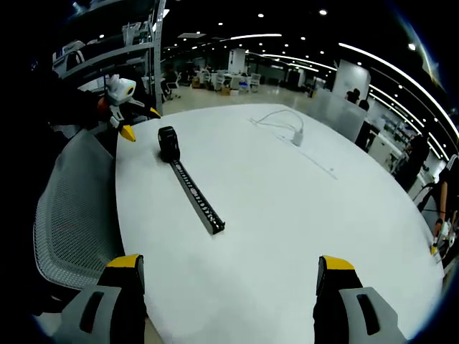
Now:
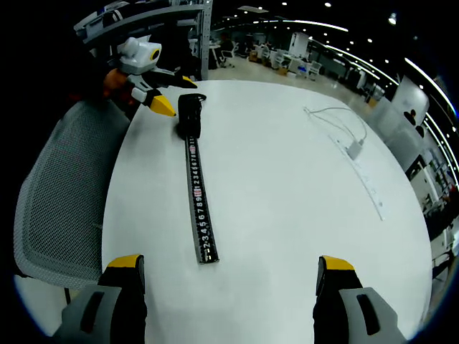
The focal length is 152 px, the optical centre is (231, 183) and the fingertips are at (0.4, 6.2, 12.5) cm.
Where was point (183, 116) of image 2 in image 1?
[164, 145]
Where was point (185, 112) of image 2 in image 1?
[165, 142]
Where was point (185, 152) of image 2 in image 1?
[173, 171]
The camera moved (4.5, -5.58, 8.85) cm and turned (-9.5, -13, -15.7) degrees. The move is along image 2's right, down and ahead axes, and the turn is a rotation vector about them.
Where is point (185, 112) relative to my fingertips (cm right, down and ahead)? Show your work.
In image 1: (165, 142)
Lens distortion: significant, but it mostly cancels in the depth
Without the rotation = (165, 142) rotated by (9.5, 13, 15.7) degrees = (216, 105)
Shift in x = 216 − 185 = 31 px
Pixels from centre = 216 − 231 = -15 px
Depth = (focal length × move right − pixels from centre × move ahead) ÷ shift = (152 × 4.5 − (-15) × 8.85) ÷ 31 = (684 − (-132.75)) ÷ 31 = 816.75 ÷ 31 = 26.3 cm
Right of the camera ≈ -8.9 cm
Down from the camera ≈ -13.8 cm
Offset = (right, down, depth) − fingertips = (-8.9, -13.8, 26.3) − (0.4, 6.2, 12.5) = (-9.3, -20.0, 13.8) cm
Is that point where the fingertips would close? no
